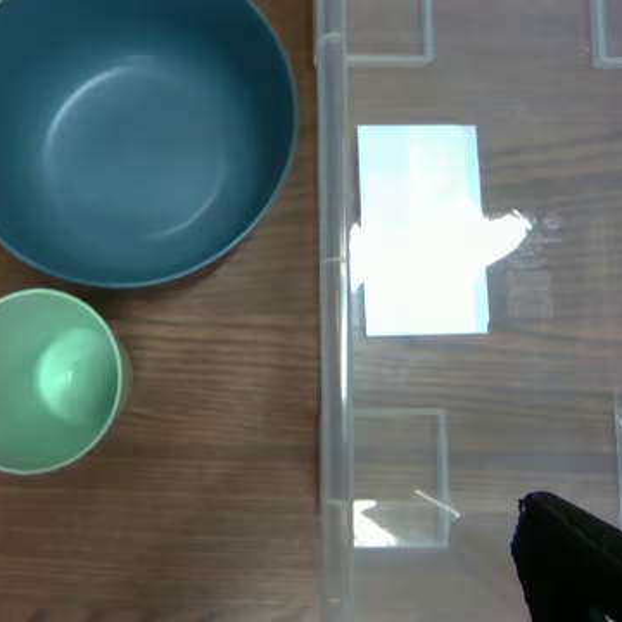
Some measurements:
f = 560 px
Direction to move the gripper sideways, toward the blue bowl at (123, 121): left.
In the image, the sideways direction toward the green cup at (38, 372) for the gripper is left.
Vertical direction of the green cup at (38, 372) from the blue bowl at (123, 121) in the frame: down
